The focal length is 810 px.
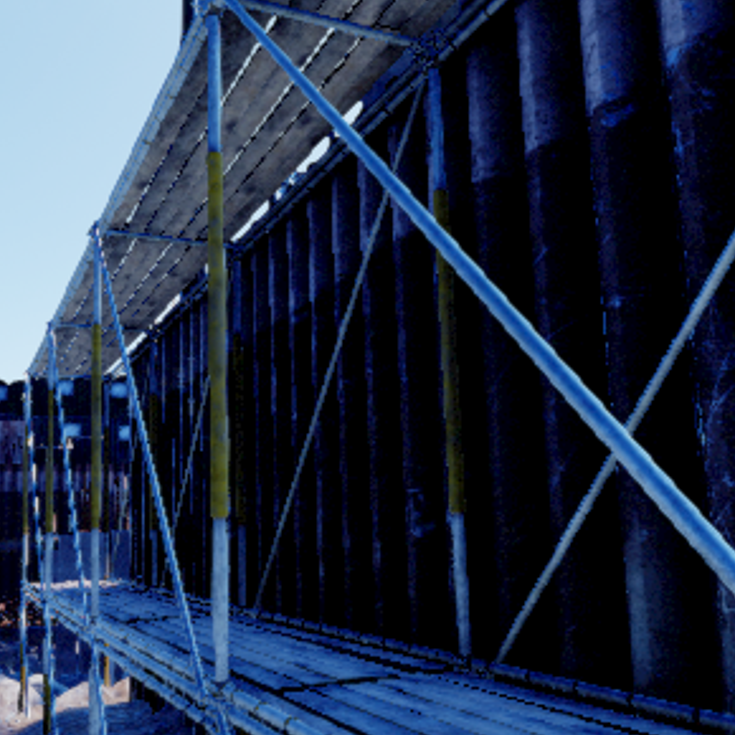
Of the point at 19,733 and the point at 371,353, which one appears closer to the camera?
the point at 371,353

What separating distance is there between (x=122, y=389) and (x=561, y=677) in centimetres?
4145

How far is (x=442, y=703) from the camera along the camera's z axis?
150 inches

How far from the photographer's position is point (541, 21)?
4.79 metres

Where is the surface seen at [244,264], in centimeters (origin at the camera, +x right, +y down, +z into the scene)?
(-142, -113, 913)

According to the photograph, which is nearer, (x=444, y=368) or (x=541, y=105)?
(x=541, y=105)

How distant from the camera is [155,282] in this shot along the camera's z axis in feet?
33.2

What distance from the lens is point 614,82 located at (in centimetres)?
423

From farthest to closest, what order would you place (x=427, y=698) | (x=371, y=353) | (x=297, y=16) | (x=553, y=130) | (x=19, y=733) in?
(x=19, y=733)
(x=371, y=353)
(x=297, y=16)
(x=553, y=130)
(x=427, y=698)

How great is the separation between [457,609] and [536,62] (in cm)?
317

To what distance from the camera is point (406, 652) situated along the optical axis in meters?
5.75

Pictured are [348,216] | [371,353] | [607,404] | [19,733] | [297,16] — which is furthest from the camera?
[19,733]

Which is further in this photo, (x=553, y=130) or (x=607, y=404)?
(x=553, y=130)

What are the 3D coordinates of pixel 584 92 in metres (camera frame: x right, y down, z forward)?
(1.14, -1.46, 4.58)

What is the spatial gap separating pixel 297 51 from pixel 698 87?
276 cm

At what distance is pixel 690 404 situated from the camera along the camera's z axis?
3.80 meters

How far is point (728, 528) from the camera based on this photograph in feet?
11.2

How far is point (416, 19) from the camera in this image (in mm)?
5237

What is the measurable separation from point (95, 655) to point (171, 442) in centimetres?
495

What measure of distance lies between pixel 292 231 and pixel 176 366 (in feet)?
14.8

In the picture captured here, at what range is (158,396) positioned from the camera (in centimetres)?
1242

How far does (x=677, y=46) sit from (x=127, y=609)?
758 centimetres

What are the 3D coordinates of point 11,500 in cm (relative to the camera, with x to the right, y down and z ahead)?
(-1599, 600, 3476)
